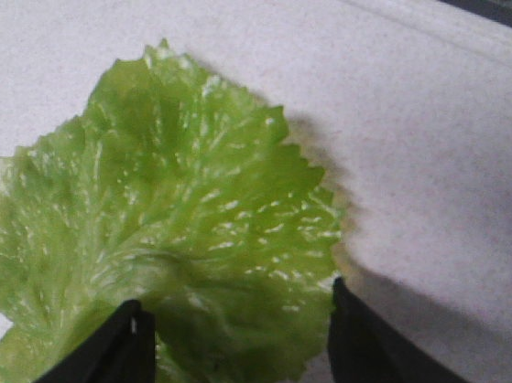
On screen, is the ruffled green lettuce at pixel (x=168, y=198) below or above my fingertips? Above
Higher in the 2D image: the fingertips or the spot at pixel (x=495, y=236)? The spot at pixel (x=495, y=236)
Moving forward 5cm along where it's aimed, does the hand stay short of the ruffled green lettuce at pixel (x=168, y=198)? Nope
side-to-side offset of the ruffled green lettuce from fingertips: 2.3cm left
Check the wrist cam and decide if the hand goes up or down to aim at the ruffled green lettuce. Up
